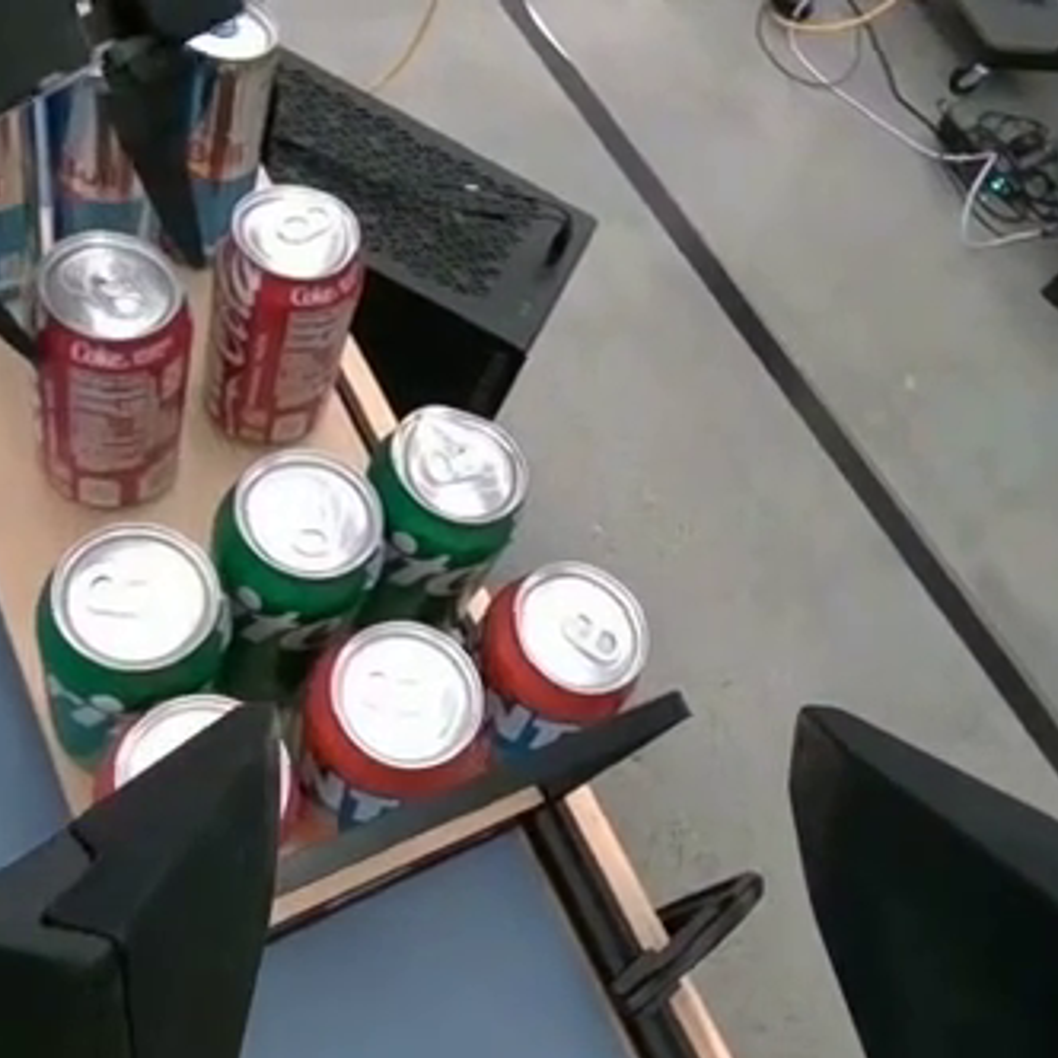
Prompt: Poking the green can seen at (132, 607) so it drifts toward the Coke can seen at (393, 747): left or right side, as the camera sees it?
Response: left

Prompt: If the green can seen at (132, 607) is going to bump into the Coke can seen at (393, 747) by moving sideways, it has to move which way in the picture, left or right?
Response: right

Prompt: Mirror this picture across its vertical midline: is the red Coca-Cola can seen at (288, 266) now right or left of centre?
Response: right

